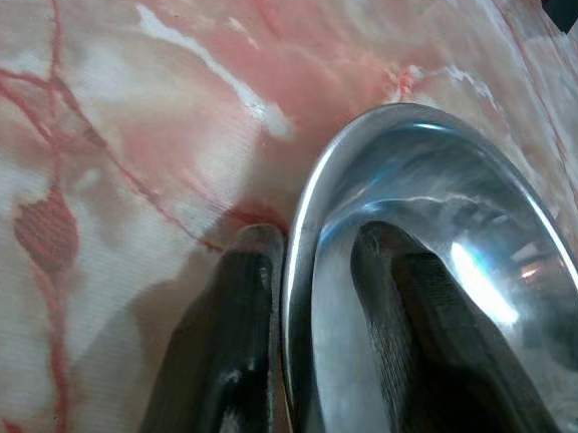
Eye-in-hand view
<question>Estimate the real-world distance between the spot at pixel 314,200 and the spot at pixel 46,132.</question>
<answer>~74 mm</answer>
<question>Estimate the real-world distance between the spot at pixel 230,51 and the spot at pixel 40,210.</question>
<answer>~95 mm</answer>
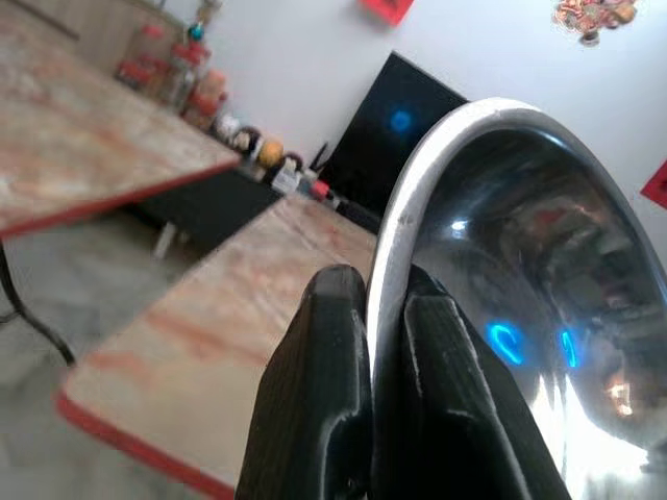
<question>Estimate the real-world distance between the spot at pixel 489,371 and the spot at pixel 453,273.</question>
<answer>~87 mm</answer>
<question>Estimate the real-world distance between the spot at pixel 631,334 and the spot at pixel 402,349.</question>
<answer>~141 mm</answer>
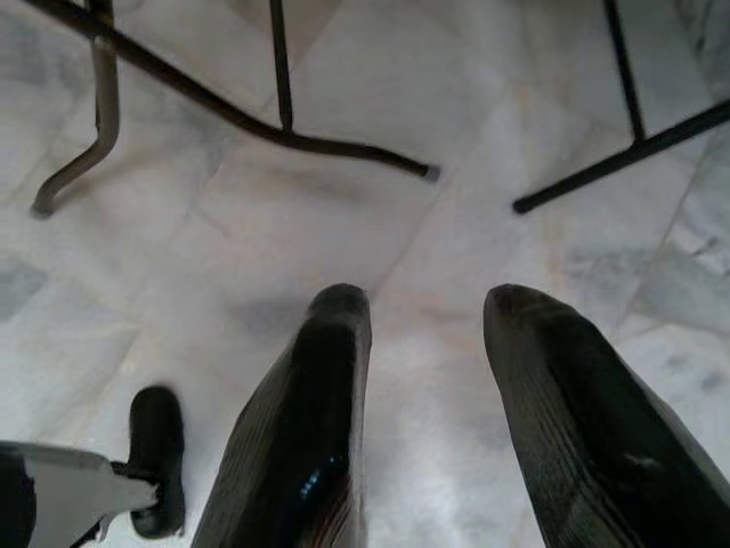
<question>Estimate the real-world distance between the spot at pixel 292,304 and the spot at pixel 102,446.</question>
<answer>~329 mm</answer>
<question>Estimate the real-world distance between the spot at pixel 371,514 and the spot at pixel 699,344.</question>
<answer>~519 mm</answer>
